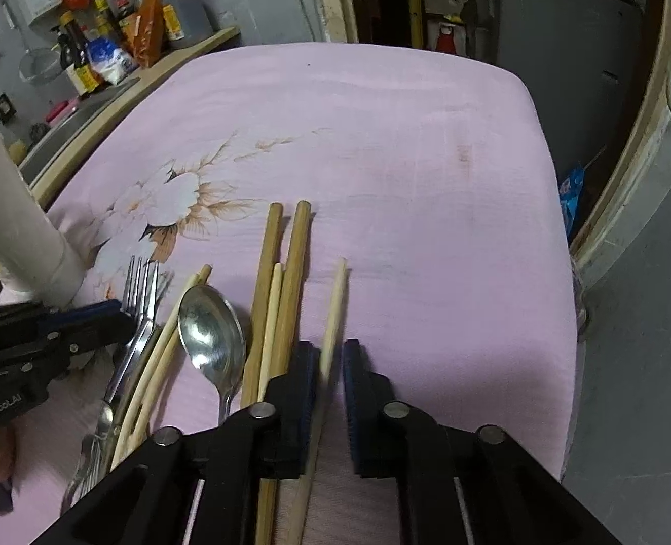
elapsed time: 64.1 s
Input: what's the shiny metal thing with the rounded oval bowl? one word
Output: Spoon
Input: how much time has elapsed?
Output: 64.1 s elapsed
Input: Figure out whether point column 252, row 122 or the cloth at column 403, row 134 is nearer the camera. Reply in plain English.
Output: Between the cloth at column 403, row 134 and point column 252, row 122, the lens is nearest to the cloth at column 403, row 134.
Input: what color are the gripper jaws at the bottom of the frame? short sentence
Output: The gripper jaws are black.
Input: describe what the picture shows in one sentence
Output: A black gripper is over a pinkish table with chopsticks, a spoon and forks laid on it, and a sink and a counter with bottles are in the background.
